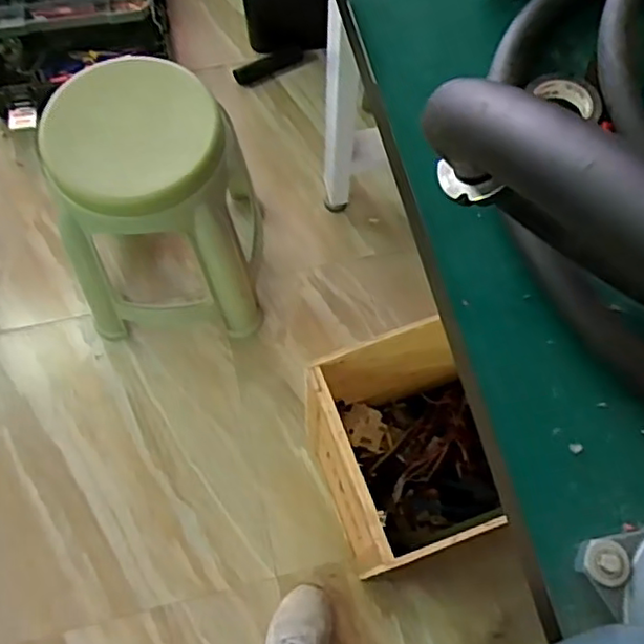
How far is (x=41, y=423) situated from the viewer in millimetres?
1354

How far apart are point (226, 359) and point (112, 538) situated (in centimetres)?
40.0

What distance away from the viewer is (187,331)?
139.3 cm

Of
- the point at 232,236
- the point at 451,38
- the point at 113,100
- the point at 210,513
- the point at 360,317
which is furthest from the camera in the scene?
the point at 360,317

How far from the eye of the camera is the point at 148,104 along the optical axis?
1.065 m

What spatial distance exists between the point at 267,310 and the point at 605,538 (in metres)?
1.029

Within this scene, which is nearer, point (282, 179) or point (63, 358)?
point (63, 358)

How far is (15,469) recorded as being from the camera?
131.5 centimetres

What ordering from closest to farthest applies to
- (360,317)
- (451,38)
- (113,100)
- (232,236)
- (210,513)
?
(451,38) → (113,100) → (232,236) → (210,513) → (360,317)

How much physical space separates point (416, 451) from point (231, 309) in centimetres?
43.5

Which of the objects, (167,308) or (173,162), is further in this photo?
(167,308)

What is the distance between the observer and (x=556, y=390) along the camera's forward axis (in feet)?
1.715

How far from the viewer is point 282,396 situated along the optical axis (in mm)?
1384

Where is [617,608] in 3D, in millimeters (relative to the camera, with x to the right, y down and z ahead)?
(194, 189, 445)

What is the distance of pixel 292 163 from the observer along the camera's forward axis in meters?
1.571

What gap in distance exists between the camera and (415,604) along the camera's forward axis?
1.219 meters

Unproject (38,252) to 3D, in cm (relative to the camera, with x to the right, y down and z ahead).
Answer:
(-62.0, -15.2, 147.8)

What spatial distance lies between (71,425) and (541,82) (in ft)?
3.607

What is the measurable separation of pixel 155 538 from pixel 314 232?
730 millimetres

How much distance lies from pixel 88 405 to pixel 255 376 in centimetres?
33.8

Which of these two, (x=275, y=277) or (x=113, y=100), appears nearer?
(x=113, y=100)

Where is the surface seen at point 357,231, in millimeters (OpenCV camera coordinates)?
(80, -205, 1530)

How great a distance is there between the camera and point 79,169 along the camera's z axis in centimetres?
104.9
